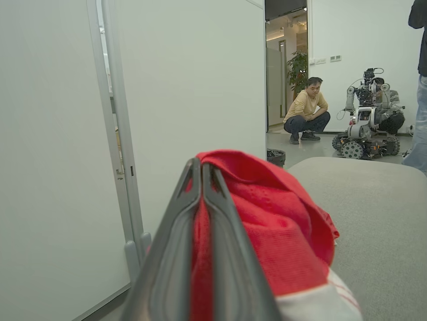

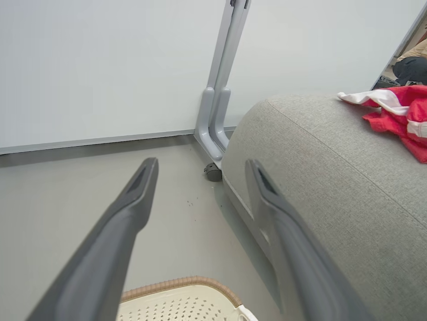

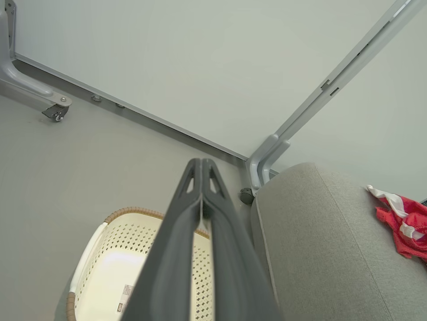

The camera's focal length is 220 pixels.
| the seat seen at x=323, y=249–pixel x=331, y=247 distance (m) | 0.02 |
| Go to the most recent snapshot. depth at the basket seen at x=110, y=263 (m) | 0.48 |
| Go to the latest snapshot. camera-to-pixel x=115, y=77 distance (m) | 0.69 |
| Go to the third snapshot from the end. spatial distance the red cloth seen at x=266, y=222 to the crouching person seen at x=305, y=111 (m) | 3.57 |
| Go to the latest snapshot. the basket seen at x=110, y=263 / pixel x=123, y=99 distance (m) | 0.53 |
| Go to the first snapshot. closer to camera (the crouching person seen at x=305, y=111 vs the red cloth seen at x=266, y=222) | red cloth |
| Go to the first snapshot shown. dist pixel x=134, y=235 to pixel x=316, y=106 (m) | 3.34 |
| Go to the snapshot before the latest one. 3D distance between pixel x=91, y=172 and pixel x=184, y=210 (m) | 0.29 |
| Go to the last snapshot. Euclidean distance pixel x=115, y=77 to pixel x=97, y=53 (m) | 0.09 |
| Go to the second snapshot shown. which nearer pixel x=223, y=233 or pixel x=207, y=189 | pixel x=223, y=233 |
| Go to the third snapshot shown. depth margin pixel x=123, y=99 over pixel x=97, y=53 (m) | 0.11 |
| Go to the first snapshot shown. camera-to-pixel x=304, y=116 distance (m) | 3.35 |
